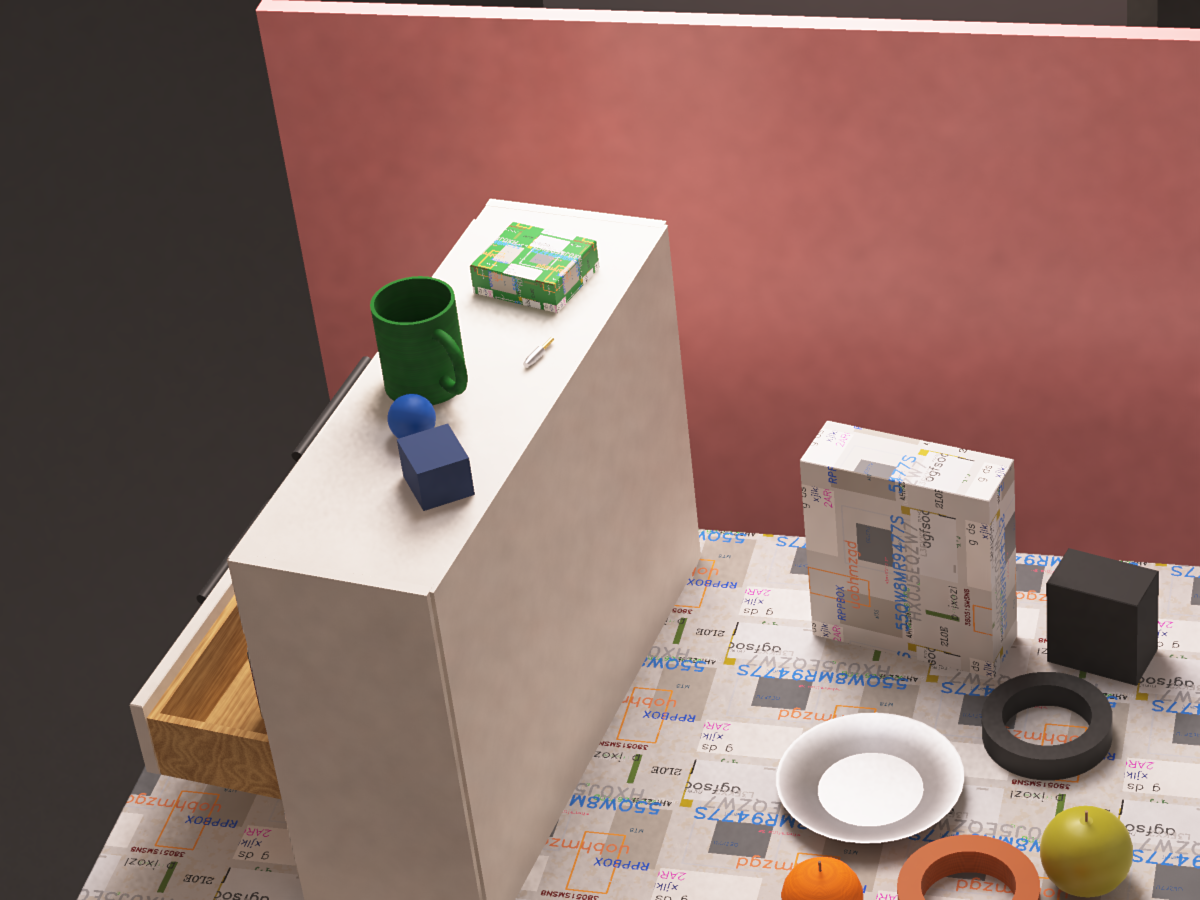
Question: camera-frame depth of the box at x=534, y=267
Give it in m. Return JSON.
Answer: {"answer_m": 2.50}

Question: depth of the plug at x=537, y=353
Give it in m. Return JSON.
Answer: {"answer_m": 2.43}

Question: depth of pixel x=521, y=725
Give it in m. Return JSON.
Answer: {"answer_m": 2.43}

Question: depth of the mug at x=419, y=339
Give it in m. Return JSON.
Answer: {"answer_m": 2.36}

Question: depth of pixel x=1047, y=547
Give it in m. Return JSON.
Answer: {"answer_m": 2.98}

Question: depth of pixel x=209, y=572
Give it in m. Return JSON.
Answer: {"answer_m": 4.09}

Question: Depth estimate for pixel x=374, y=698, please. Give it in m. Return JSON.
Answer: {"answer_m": 2.30}

